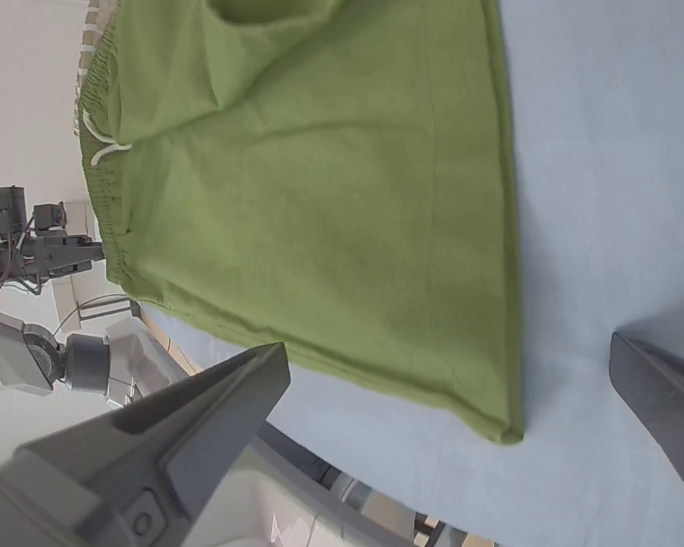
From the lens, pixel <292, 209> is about 155 millimetres away.
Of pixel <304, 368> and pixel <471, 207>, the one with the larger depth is pixel <304, 368>.
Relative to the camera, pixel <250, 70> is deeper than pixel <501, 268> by 54 millimetres.
